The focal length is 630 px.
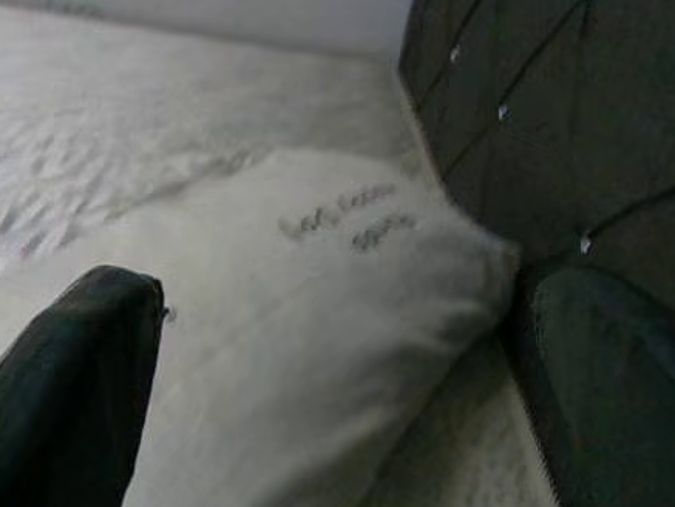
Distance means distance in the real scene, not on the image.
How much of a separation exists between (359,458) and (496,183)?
0.45 meters

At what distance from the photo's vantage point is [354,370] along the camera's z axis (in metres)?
0.45

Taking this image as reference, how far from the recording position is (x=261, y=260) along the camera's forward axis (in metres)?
0.48

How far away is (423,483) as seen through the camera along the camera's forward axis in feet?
1.77

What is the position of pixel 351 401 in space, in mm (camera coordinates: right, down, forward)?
(10, 103, 438)

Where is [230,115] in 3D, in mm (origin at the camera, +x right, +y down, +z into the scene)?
(-184, -241, 1086)

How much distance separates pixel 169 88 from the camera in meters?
1.13

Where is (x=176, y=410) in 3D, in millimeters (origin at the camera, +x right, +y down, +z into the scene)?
(-94, 93, 366)

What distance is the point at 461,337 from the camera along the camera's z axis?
1.867ft

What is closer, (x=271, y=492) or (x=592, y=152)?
(x=271, y=492)

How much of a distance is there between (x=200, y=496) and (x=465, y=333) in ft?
1.03

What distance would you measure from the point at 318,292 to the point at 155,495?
192 millimetres

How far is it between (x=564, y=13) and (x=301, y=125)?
53.5cm

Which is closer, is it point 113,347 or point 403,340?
point 113,347

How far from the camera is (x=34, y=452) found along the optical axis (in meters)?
0.06

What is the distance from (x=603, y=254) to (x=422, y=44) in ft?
2.67

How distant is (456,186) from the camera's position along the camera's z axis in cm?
91.2

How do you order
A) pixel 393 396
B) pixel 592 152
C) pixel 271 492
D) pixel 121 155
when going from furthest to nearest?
1. pixel 121 155
2. pixel 592 152
3. pixel 393 396
4. pixel 271 492

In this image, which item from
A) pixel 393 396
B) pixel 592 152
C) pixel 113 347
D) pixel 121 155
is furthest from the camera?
pixel 121 155

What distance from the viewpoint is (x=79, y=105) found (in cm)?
101.6

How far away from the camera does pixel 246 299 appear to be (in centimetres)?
44.3

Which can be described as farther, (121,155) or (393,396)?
(121,155)
